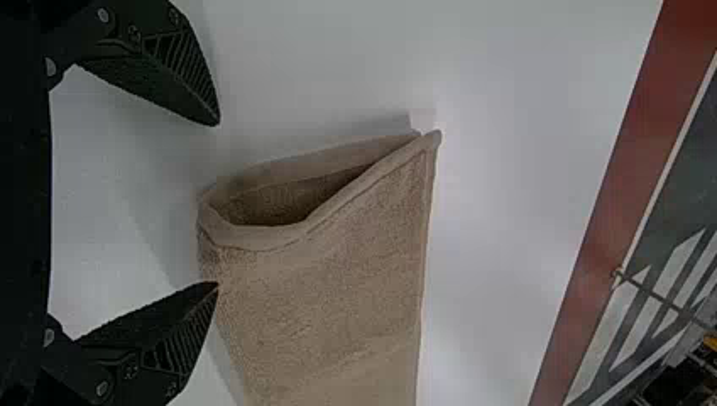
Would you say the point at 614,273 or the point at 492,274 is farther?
the point at 614,273

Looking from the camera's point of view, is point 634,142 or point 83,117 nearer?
point 83,117

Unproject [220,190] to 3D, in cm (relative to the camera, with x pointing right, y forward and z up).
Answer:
(-8.2, 21.6, 0.7)

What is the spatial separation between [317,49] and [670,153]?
331.0 centimetres

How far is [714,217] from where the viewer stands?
3.791 m

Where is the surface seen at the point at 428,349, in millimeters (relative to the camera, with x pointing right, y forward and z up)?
(81, 424, -172)

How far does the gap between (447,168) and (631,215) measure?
3215 mm

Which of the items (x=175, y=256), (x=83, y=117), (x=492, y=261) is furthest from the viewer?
(x=492, y=261)

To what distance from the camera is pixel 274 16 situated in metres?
0.190

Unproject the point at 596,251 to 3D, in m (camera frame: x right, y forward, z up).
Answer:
(1.812, 2.772, -0.380)

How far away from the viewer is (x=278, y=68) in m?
0.203

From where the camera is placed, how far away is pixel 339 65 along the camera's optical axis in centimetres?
21.8

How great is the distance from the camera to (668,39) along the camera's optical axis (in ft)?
6.299

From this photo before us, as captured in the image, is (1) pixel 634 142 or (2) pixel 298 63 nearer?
(2) pixel 298 63

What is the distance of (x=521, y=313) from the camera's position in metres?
0.491

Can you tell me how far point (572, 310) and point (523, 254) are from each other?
10.814 ft

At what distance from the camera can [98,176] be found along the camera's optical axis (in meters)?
0.189

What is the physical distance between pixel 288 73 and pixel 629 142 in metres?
2.692

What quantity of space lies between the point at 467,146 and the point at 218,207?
195 mm

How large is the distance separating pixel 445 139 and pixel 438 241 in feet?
0.329

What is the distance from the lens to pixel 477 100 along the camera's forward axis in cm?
27.8

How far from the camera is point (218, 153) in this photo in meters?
0.211

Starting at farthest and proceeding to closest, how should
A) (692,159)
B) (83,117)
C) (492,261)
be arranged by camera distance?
(692,159), (492,261), (83,117)
